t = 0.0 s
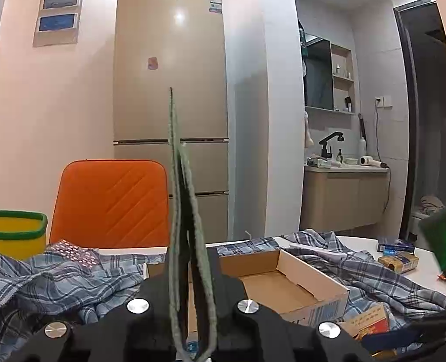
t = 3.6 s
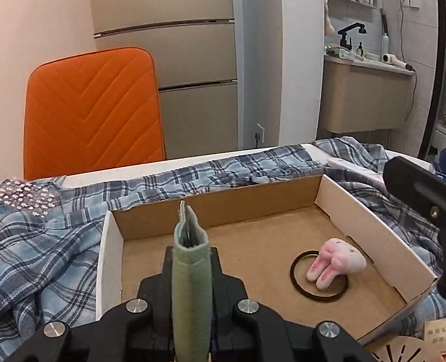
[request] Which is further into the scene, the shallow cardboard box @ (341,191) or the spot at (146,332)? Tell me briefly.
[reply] The shallow cardboard box @ (341,191) is more distant.
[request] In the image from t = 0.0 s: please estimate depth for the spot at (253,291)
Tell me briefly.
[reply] Close to 0.39 meters.
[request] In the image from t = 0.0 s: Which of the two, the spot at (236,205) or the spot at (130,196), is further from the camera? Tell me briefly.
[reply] The spot at (236,205) is more distant.
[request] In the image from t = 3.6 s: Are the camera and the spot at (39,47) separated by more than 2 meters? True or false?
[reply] false
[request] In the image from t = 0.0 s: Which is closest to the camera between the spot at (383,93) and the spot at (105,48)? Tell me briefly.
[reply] That's the spot at (105,48).
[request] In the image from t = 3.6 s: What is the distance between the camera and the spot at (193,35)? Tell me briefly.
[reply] The depth is 0.87 meters.
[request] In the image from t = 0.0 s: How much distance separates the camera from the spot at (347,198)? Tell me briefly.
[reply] Looks like 1.62 meters.
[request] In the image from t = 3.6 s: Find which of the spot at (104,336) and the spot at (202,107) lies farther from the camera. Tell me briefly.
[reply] It would be the spot at (202,107).
